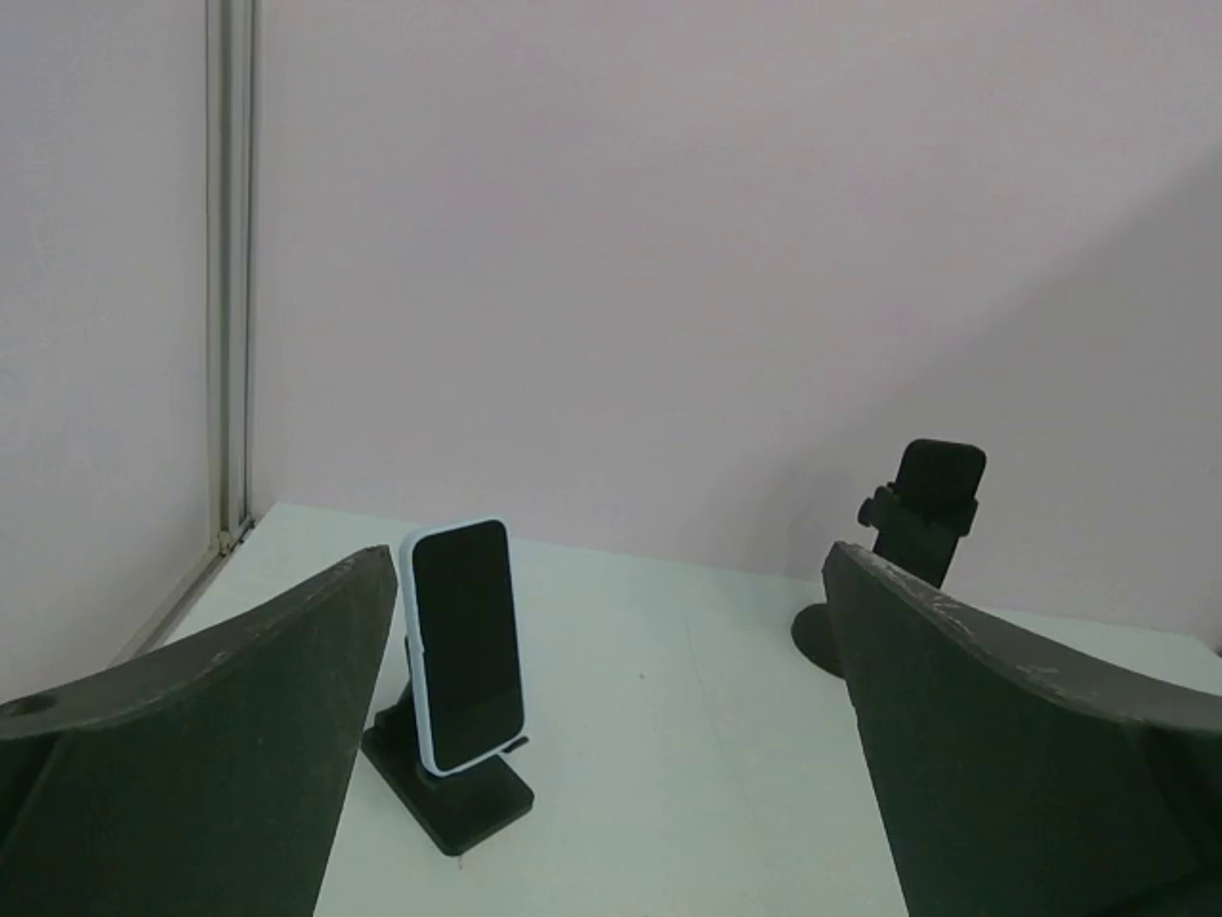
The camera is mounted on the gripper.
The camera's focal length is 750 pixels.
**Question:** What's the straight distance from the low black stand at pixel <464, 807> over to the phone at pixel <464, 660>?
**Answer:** around 103 mm

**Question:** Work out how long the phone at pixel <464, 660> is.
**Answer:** around 150 mm

